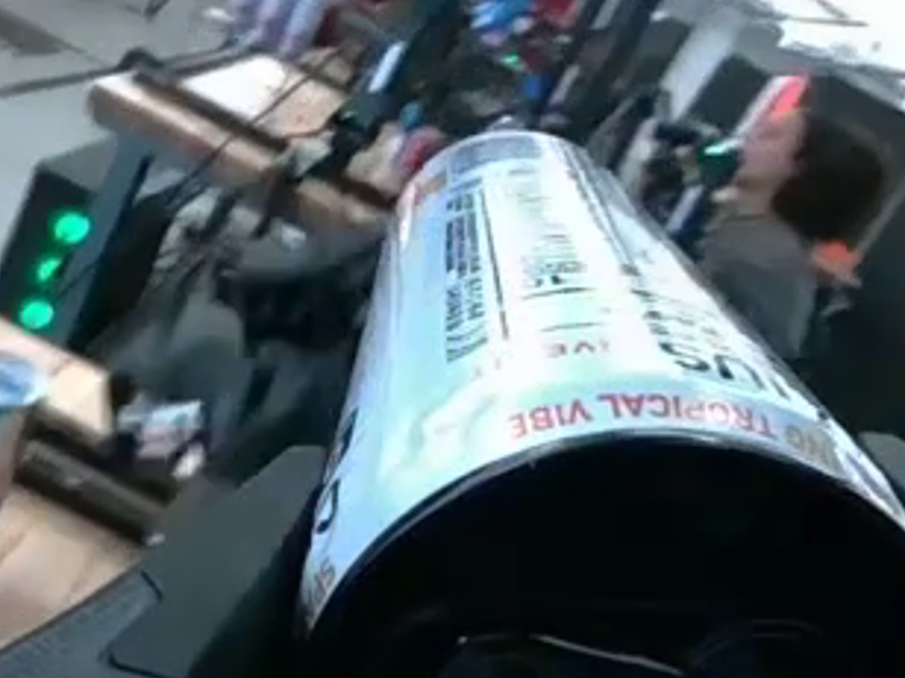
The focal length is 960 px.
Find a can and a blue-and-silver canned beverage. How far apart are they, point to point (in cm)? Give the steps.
Can: at (624, 600), depth ~ 7.7 cm
Blue-and-silver canned beverage: at (4, 380), depth ~ 53.5 cm
Gap across the image ~ 27.8 cm
Depth gap = 53.5 - 7.7 = 45.8 cm
Straight-line distance = sqrt(gap across the image**2 + depth gap**2) = sqrt(27.8**2 + 45.8**2) = 53.6 cm
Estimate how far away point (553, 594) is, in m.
0.076
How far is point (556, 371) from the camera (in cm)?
8.3
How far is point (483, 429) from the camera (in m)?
0.078
